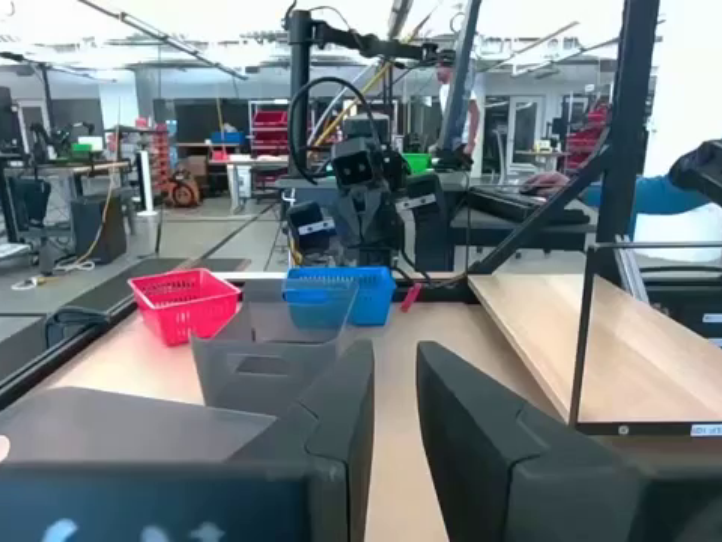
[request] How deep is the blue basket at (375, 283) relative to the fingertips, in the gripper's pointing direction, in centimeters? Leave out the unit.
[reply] 42.6
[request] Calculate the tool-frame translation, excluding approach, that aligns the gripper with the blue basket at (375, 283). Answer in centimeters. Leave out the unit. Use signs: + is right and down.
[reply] [1.5, 14.4]
